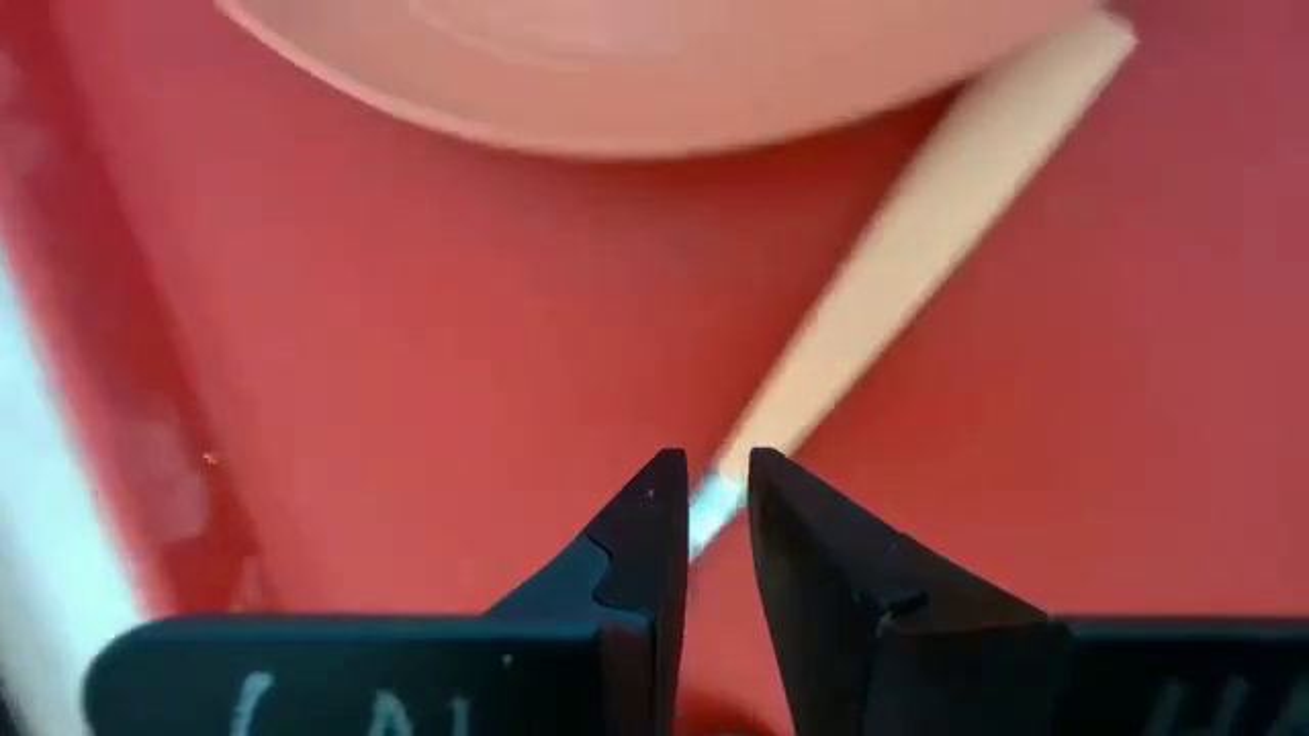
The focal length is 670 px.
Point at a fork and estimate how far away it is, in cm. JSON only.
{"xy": [900, 268], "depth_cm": 13.2}
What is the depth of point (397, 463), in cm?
16.8
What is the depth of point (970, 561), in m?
0.145
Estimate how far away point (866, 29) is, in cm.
13.2
